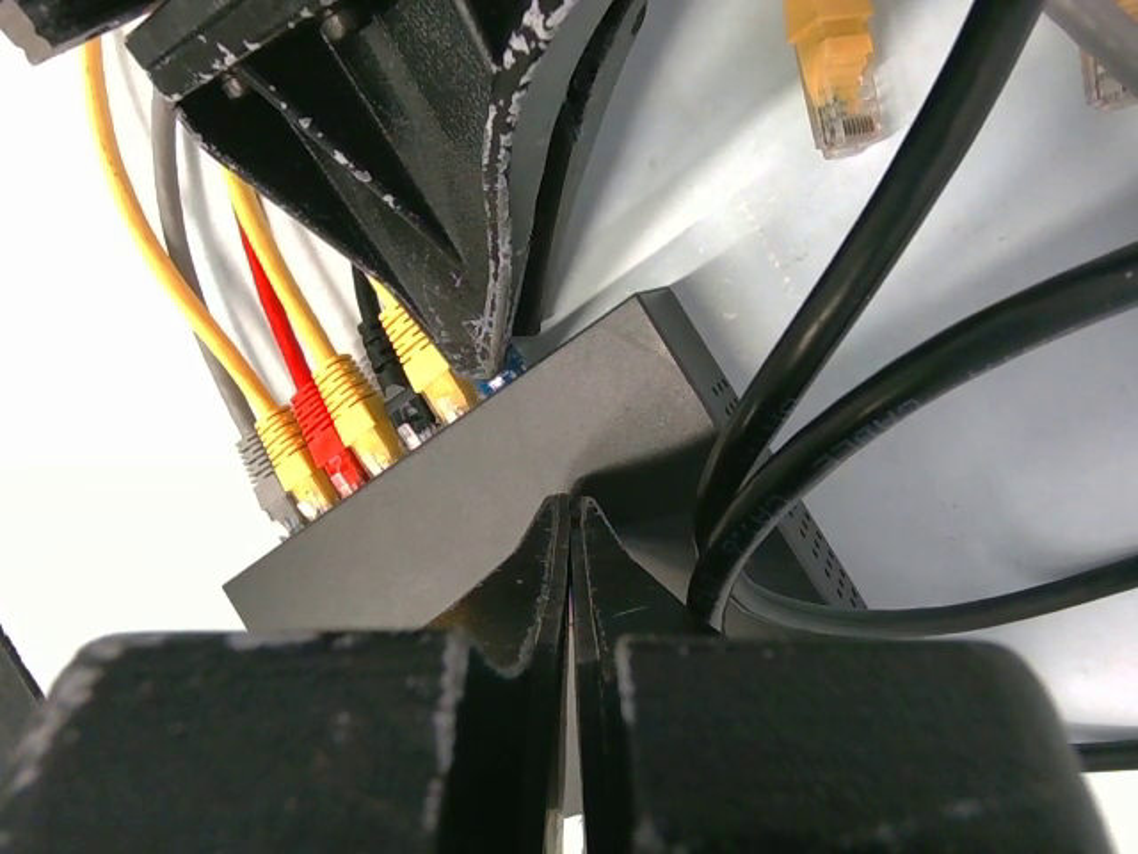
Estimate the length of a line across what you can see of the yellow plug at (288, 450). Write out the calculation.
Real size ≈ 3.2 cm
Edges: (268, 414), (321, 511)
Size in the image = √((321 - 268)² + (511 - 414)²) = 111 px
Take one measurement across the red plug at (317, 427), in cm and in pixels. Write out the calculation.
Real size ≈ 3.3 cm
Edges: (297, 391), (353, 490)
Size in the image = √((353 - 297)² + (490 - 391)²) = 114 px
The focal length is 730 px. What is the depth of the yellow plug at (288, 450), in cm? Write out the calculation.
Depth = focal length · real size / size in the image = 730 · 3.2 / 111 = 21.0 cm
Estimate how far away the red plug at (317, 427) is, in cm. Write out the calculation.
Depth = focal length · real size / size in the image = 730 · 3.3 / 114 = 21.1 cm
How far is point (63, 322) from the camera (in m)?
0.256
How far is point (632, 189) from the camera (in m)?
0.170
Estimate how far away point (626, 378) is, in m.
0.154
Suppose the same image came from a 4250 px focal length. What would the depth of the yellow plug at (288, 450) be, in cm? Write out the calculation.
Depth = focal length · real size / size in the image = 4250 · 3.2 / 111 = 122.5 cm
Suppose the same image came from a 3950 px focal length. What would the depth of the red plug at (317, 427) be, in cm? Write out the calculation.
Depth = focal length · real size / size in the image = 3950 · 3.3 / 114 = 114.3 cm
